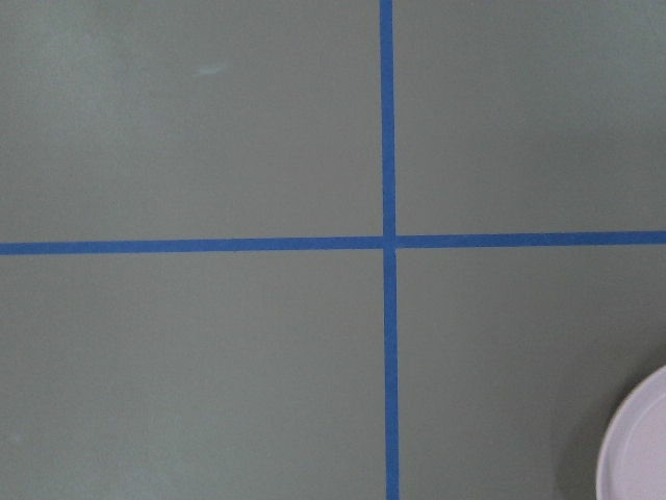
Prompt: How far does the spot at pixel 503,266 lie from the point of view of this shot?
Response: 37.7 cm

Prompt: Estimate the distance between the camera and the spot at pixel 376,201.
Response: 38.5 cm

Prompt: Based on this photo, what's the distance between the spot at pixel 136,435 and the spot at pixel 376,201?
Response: 27.3 cm

